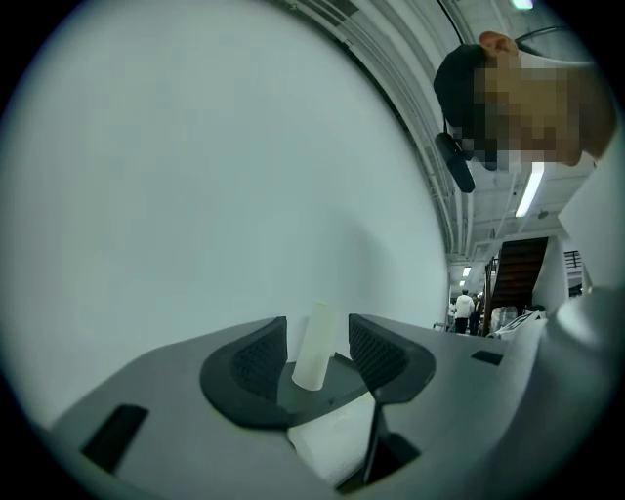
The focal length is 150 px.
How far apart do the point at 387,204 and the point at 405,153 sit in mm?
691

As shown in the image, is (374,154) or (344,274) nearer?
(344,274)

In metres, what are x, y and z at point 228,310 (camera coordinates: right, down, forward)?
(-0.095, 0.068, 0.143)

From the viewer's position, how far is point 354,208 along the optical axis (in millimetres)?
298

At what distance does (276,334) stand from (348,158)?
1.172 ft

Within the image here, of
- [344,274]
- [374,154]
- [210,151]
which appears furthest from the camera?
[374,154]

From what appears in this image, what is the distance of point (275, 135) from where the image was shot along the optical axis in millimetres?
190

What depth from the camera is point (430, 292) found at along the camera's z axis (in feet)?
2.845

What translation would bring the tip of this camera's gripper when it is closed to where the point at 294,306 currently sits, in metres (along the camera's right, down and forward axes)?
(-0.035, 0.027, 0.087)

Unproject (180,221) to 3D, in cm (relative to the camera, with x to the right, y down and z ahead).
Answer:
(-13.4, -2.8, 11.8)

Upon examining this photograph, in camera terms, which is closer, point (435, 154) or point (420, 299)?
point (420, 299)

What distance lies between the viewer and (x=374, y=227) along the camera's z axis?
350 millimetres

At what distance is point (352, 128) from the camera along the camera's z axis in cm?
33.7

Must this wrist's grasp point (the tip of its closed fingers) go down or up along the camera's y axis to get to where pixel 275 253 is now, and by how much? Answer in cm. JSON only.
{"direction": "up", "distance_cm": 4.7}

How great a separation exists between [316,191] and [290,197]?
5.5cm

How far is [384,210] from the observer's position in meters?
0.400

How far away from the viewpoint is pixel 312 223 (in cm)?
22.7

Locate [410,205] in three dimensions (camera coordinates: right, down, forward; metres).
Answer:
(0.464, -0.206, 0.617)

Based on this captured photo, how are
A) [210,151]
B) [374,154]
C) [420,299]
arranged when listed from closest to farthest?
[210,151], [374,154], [420,299]

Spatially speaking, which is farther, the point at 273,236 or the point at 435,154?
the point at 435,154

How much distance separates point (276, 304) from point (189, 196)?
0.162m

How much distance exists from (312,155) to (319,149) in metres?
0.030

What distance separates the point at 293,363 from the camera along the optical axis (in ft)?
0.608

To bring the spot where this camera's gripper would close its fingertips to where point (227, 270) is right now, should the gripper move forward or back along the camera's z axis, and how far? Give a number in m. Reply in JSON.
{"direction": "forward", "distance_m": 0.037}

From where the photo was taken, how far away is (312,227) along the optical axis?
0.743ft

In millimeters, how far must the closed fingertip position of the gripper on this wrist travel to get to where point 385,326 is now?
54

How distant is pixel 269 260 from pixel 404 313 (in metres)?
0.561
